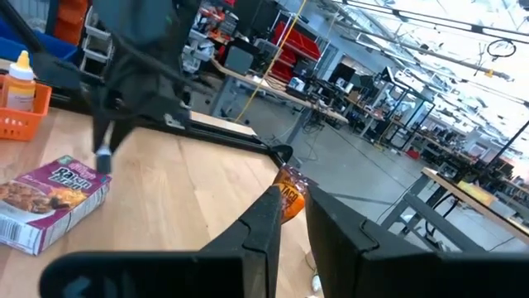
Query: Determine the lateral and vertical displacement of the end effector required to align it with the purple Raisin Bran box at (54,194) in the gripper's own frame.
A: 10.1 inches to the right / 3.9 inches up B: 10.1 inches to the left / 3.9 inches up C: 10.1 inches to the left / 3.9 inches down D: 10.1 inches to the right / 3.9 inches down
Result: C
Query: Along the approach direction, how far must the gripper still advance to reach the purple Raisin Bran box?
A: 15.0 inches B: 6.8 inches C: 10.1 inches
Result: B
